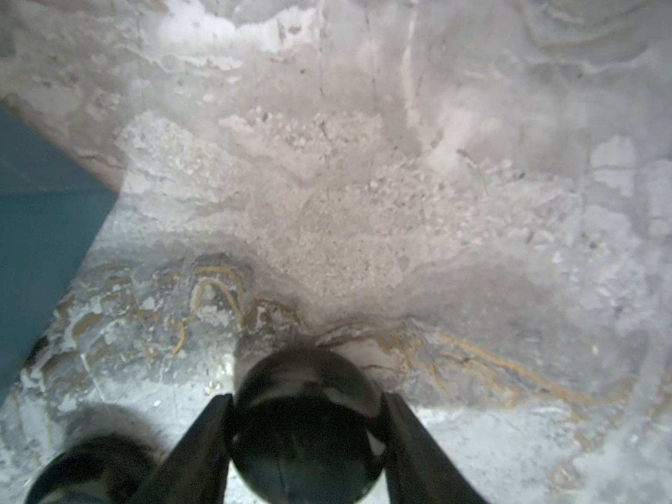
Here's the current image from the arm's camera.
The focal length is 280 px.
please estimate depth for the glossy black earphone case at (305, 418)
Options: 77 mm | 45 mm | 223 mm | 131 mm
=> 77 mm
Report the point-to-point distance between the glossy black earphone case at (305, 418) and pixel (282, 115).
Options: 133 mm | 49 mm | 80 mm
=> 80 mm
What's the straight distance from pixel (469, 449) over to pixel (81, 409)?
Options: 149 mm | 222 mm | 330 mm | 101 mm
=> 149 mm
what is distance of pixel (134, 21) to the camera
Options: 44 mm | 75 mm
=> 75 mm
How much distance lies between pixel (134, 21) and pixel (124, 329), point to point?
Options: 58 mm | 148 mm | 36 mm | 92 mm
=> 92 mm
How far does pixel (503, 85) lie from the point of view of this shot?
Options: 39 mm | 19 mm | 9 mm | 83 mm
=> 83 mm
